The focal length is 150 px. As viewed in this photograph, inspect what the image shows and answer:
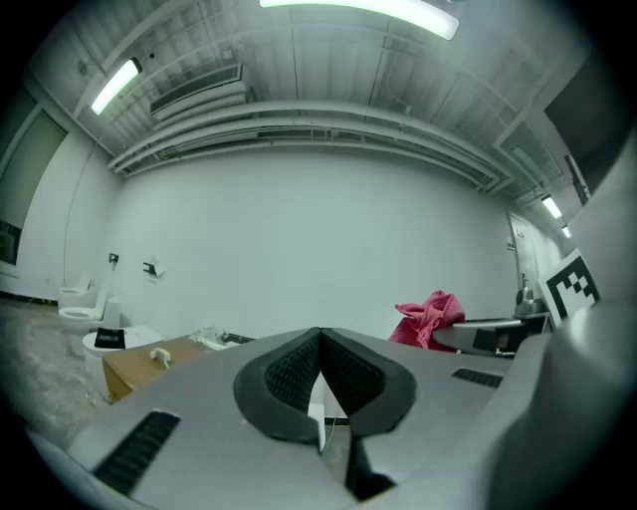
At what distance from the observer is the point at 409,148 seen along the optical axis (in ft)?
4.206

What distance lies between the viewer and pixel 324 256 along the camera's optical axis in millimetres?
1170

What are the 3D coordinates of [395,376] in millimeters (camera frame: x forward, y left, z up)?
(48, -31, -50)

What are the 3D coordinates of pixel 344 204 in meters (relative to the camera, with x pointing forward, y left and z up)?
(1.282, -0.230, 0.442)

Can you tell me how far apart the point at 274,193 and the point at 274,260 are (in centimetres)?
63.4

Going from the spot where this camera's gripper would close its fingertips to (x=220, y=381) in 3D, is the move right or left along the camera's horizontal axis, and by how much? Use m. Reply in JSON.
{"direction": "left", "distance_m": 0.049}

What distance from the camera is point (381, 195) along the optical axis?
131.2 cm

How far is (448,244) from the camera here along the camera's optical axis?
1.206m

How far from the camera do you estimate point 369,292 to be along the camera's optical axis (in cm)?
110.7

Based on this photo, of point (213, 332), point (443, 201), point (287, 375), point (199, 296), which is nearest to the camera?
point (287, 375)

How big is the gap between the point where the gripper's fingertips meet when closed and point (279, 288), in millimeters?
1068

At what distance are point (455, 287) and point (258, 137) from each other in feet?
8.403

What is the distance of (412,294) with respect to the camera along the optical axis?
1.100 metres

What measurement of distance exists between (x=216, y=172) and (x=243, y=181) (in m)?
0.443

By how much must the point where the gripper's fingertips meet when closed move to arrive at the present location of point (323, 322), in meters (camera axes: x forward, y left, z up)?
(0.942, -0.029, -0.448)

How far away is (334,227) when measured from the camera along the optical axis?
4.028 feet

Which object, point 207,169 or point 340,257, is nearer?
point 340,257

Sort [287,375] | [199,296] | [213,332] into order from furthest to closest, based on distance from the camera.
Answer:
[199,296] → [213,332] → [287,375]

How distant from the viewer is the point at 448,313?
125mm

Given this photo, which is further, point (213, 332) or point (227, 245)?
point (227, 245)

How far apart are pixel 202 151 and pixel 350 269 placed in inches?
87.29

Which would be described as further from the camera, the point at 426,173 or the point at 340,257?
the point at 426,173

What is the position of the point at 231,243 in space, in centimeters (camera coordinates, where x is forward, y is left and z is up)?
(119.4, 76.0, 9.5)

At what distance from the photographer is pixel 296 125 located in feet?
3.703

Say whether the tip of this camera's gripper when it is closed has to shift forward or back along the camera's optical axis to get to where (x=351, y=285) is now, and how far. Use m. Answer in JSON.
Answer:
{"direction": "forward", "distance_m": 1.010}

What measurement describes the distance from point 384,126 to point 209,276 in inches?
83.86

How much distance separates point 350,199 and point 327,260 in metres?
0.599
